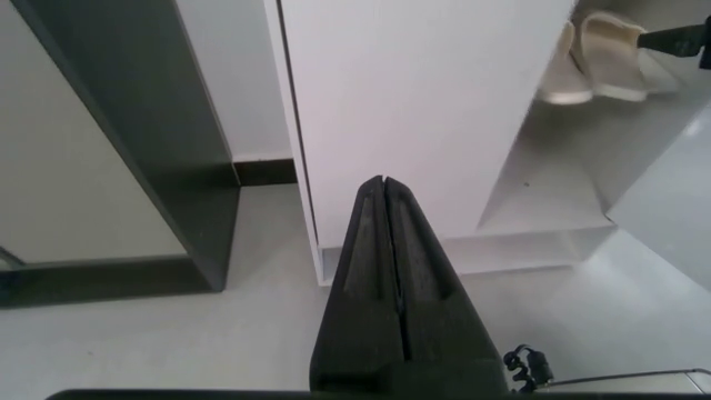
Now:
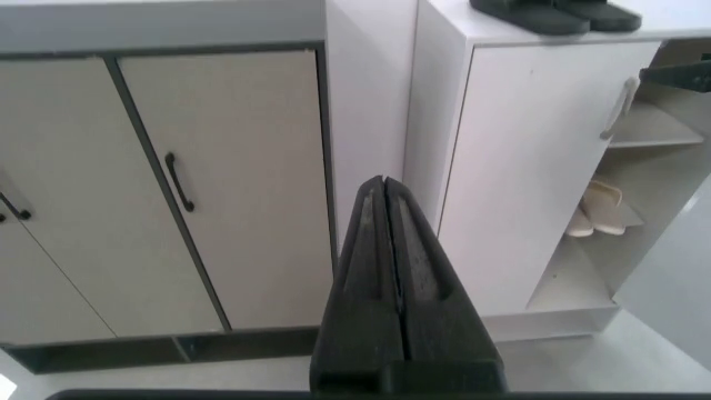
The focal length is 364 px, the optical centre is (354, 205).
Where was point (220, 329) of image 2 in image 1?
[5, 265]
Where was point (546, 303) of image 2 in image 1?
[508, 221]
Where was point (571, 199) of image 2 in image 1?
[554, 3]
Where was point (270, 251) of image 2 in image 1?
out of view
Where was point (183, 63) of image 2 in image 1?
out of view
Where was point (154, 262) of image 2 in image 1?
out of view
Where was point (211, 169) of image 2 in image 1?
out of view
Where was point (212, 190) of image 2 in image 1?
out of view
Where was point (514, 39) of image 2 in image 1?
out of view
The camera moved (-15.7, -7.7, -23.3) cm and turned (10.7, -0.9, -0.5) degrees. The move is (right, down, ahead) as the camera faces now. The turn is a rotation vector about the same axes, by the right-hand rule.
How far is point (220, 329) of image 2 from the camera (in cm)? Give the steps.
In image 1: (5, 265)
Lens distortion: small
Corrected for the turn = (5, 265) rotated by (-10.7, 0.9, 0.5) degrees = (-2, 333)
Parallax in x = -2 - 220 = -222 px
Pixels from centre = -2 - 354 = -356 px
Depth = (focal length · move right - pixels from centre · move ahead) / parallax = (364 · (-15.7) - (-356) · (-23.3)) / (-222) = (-5714.8 - 8294.8) / (-222) = -14009.6 / (-222) = 63.1 cm
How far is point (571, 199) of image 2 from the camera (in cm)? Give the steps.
In image 1: (554, 3)
Lens distortion: small
Corrected for the turn = (554, 3) rotated by (-10.7, 0.9, 0.5) degrees = (547, 85)
Parallax in y = 85 - 199 = -114 px
Pixels from centre = 85 - 205 = -120 px
Depth = (focal length · move down - pixels from centre · move ahead) / parallax = (364 · (-7.7) - (-120) · (-23.3)) / (-114) = (-2802.8 - 2796) / (-114) = -5598.8 / (-114) = 49.1 cm
